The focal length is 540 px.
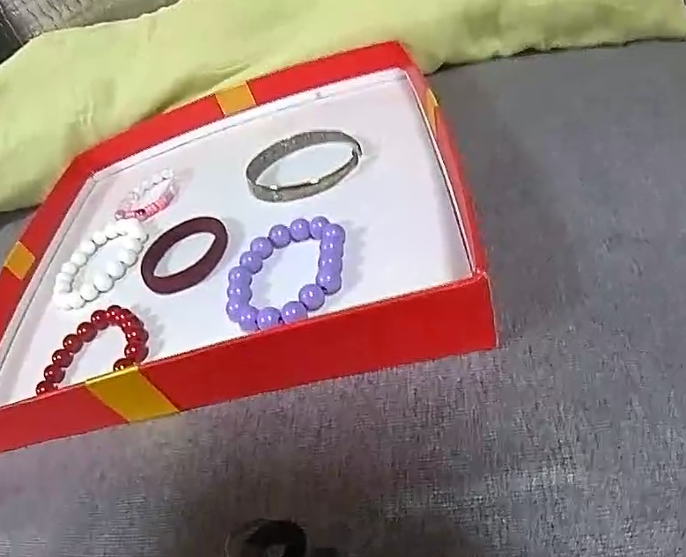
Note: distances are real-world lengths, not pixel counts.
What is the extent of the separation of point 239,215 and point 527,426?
18.4 centimetres

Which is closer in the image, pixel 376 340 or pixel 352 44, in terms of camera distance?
pixel 376 340

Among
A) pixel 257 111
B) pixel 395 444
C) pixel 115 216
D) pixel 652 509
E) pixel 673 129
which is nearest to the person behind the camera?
pixel 652 509

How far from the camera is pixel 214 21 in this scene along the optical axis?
39.4 cm

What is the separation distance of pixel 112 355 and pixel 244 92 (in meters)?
0.231

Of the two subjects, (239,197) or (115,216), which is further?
(115,216)

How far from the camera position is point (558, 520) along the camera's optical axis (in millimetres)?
122

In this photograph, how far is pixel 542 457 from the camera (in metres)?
0.138

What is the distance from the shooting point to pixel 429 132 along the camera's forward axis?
0.932 feet

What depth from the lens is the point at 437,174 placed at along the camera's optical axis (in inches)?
9.92

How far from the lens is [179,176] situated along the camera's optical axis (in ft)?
1.140

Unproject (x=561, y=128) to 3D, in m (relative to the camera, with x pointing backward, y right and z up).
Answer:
(-0.274, 0.118, 0.087)

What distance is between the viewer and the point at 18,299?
300 mm

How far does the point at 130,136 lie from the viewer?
1.291 feet

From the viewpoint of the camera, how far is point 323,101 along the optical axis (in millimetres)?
364

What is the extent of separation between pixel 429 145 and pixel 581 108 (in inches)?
4.00

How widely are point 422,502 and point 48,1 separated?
1.109 meters

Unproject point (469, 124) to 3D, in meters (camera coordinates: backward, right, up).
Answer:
(-0.298, 0.072, 0.091)

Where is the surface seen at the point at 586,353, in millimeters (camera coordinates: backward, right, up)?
(-161, 78, -20)

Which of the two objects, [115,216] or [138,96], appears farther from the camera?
[138,96]

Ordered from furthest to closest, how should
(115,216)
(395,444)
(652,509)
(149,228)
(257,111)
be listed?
(257,111) > (115,216) > (149,228) > (395,444) > (652,509)

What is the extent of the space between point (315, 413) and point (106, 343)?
0.122 meters
